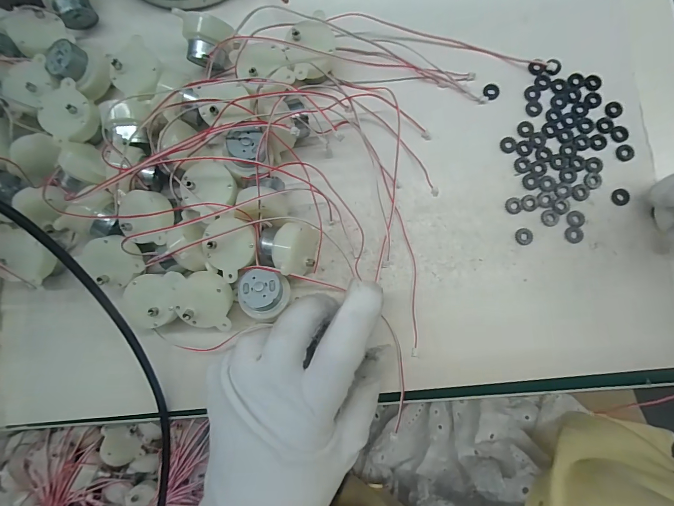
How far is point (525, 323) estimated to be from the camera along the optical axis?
0.221 m

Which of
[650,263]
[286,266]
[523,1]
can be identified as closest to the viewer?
[286,266]

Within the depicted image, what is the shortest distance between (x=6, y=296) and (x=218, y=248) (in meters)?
0.157

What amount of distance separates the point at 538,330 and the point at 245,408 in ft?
0.597

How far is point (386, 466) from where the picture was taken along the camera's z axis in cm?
31.1

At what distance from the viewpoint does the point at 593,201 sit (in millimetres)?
224

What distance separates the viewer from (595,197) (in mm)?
225

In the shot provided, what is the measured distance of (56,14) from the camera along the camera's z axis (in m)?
0.235

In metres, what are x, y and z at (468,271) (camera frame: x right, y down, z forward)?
(0.084, 0.012, 0.223)

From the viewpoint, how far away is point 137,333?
0.680 feet

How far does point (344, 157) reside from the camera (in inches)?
9.31

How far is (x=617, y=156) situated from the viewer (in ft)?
0.740

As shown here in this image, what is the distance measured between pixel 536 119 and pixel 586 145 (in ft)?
0.118

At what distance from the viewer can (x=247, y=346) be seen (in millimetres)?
193

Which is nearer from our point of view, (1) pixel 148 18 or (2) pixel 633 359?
(2) pixel 633 359

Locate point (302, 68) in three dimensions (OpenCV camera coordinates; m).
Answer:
(-0.022, -0.116, 0.220)

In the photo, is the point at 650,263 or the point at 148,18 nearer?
the point at 650,263

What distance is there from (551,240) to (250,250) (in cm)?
18.9

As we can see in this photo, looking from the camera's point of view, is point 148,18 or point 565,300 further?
point 148,18

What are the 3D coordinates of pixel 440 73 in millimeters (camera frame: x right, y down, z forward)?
(68, -119, 231)

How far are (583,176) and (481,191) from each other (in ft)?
0.212

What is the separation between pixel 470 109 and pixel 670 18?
145 mm

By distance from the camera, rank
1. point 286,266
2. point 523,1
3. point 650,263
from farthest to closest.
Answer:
point 523,1 → point 650,263 → point 286,266
